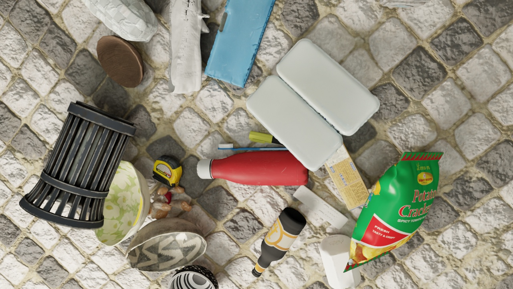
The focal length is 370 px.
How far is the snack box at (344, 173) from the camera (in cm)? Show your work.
Opposite edges: (334, 153), (362, 205)
Physical size across the line of sight ≈ 12.2 cm
Size in pixels = sqrt((362 - 334)^2 + (205 - 153)^2) = 59 px
Distance from the camera = focal length * physical size / size in pixels = 370 * 12.2 / 59 = 76.5 cm
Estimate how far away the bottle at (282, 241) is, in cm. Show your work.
Opposite edges: (298, 211), (253, 275)
Physical size across the line of sight ≈ 17.7 cm
Size in pixels = sqrt((298 - 253)^2 + (275 - 211)^2) = 78 px
Distance from the camera = focal length * physical size / size in pixels = 370 * 17.7 / 78 = 84.0 cm
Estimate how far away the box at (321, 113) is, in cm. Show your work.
Opposite edges: (276, 64), (352, 135)
Physical size across the line of sight ≈ 20.0 cm
Size in pixels = sqrt((352 - 276)^2 + (135 - 64)^2) = 104 px
Distance from the camera = focal length * physical size / size in pixels = 370 * 20.0 / 104 = 71.2 cm
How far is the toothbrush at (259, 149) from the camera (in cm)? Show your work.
Opposite edges: (218, 145), (287, 150)
Physical size across the line of sight ≈ 14.9 cm
Size in pixels = sqrt((287 - 218)^2 + (150 - 145)^2) = 69 px
Distance from the camera = focal length * physical size / size in pixels = 370 * 14.9 / 69 = 79.9 cm
